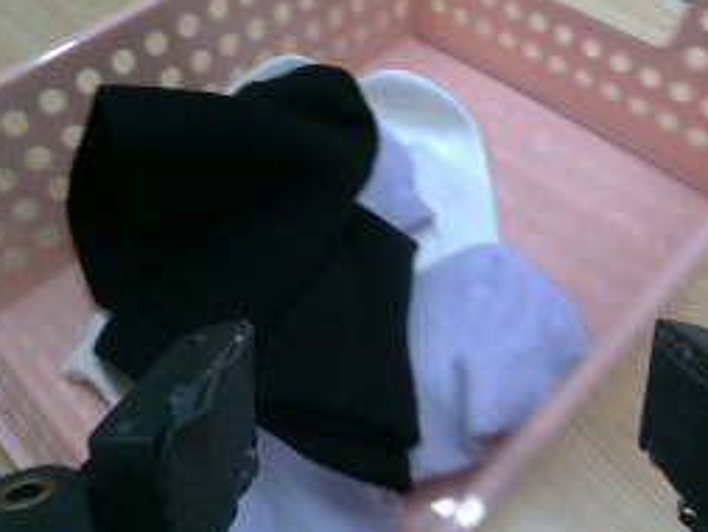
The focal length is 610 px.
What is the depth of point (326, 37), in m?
0.29
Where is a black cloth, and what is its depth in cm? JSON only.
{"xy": [225, 233], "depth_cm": 20.6}
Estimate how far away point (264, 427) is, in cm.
17.7
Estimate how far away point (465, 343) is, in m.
0.23
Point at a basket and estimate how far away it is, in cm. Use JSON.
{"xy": [639, 130], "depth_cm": 28.0}
